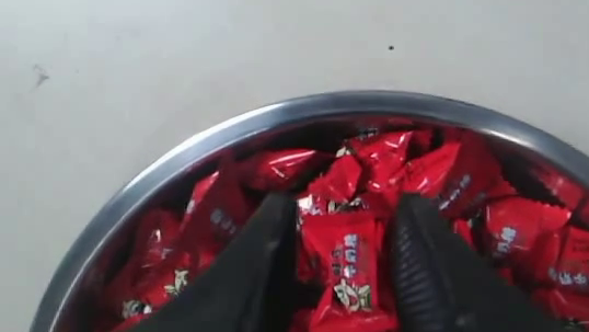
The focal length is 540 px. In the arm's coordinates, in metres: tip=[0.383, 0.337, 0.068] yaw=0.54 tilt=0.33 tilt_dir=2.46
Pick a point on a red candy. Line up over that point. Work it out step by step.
Red candy: pixel (573, 259)
Spot straight below the gripper: (364, 175)
Gap right in the picture ≈ 0.069 m
Gap up in the picture ≈ -0.025 m
Picture right, in the arm's axes = (cos(yaw), sin(yaw)) = (cos(0.54), sin(0.54)) = (0.858, 0.514)
Picture up, in the arm's axes = (-sin(yaw), cos(yaw)) = (-0.514, 0.858)
Move = gap right × picture right + gap up × picture up = 0.069 × (0.858, 0.514) + (-0.025) × (-0.514, 0.858) = (0.072, 0.014) m
Target = tip + move = (0.383, 0.337) + (0.072, 0.014) = (0.455, 0.351) m
Distance to move = √(0.072² + 0.014²) = 0.073 m
Lined up before the move (within 0.02 m)? 0.073 ≥ 0.02, so no
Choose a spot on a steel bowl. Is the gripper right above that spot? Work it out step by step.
Steel bowl: pixel (59, 330)
Spot straight below the gripper: (364, 175)
Gap right in the picture ≈ -0.098 m
Gap up in the picture ≈ -0.052 m
Picture right, in the arm's axes = (cos(yaw), sin(yaw)) = (cos(0.54), sin(0.54)) = (0.858, 0.514)
Picture up, in the arm's axes = (-sin(yaw), cos(yaw)) = (-0.514, 0.858)
Move = gap right × picture right + gap up × picture up = -0.098 × (0.858, 0.514) + (-0.052) × (-0.514, 0.858) = (-0.057, -0.095) m
Target = tip + move = (0.383, 0.337) + (-0.057, -0.095) = (0.326, 0.242) m
Distance to move = √((-0.057)² + (-0.095)²) = 0.111 m
Lined up (within 0.02 m)? 0.111 ≥ 0.02, so no
